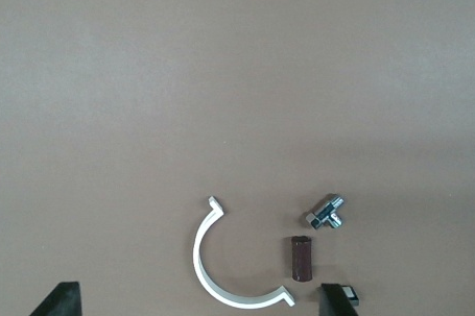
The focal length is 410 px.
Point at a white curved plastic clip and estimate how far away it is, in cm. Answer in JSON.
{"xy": [244, 302], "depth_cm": 59.9}
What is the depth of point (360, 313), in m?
0.620
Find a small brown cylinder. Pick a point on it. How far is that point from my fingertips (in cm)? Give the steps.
Where the fingertips would meet: pixel (200, 306), depth ≈ 16.4 cm
Small brown cylinder: pixel (302, 268), depth ≈ 58.6 cm
Ahead = object depth - fingertip depth = 58.6 - 16.4 = 42.2 cm
Right of the fingertips ≈ 12.1 cm
Down from the fingertips ≈ 10.5 cm
Total distance = √(ahead² + right² + down²) = √(42.2² + 12.1² + 10.5²) = 45.1 cm
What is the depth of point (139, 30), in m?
0.571
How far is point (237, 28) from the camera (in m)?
0.571
